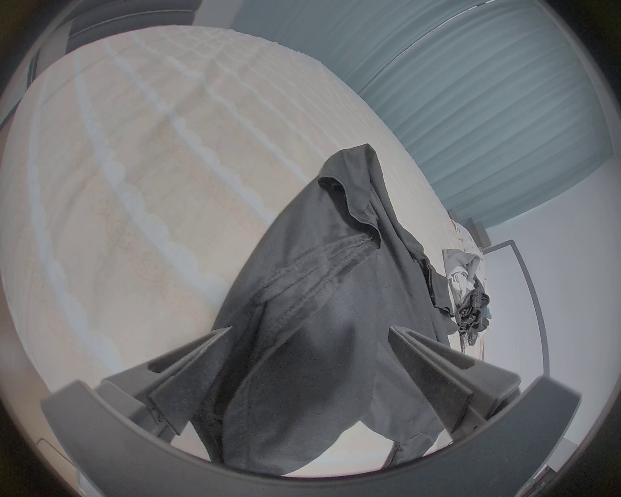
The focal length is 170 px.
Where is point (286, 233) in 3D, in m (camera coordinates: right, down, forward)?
(-0.020, -0.013, 0.142)

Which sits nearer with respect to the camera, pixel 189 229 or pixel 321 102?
pixel 189 229

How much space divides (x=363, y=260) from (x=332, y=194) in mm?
88

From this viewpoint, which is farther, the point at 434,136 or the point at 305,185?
the point at 434,136

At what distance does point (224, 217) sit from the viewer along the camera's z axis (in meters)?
0.119

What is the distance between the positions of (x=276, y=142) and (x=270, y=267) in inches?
6.22

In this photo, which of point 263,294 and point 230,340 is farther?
point 263,294

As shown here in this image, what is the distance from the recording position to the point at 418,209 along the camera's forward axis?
46.8cm

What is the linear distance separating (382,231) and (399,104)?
56.45 inches

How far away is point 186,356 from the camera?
0.054m

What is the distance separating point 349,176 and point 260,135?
0.419 ft

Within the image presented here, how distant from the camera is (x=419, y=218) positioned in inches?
16.94

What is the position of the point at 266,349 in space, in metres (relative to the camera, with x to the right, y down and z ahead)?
(-0.028, 0.066, 0.098)

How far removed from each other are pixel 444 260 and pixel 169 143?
69.6cm

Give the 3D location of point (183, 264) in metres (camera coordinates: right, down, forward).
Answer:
(-0.081, 0.010, 0.092)

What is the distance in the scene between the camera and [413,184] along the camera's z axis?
0.566 meters

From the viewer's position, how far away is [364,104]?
2.578 ft

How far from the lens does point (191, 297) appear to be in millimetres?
89

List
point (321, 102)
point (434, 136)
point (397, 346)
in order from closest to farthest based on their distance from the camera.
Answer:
point (397, 346), point (321, 102), point (434, 136)

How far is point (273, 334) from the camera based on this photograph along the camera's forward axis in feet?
0.340

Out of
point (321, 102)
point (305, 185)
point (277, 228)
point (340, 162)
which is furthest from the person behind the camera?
point (321, 102)

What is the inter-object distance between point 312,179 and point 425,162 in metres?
1.518

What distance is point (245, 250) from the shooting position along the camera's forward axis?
12.1 cm
